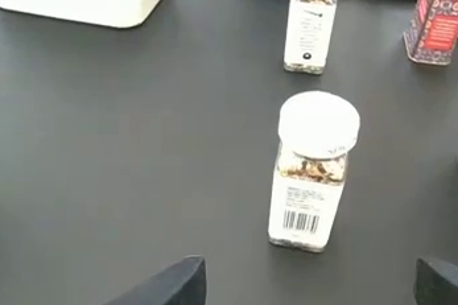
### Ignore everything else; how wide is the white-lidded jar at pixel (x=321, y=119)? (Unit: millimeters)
It's about 40 mm across.

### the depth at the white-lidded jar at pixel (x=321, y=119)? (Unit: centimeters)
Depth: 24.1 cm.

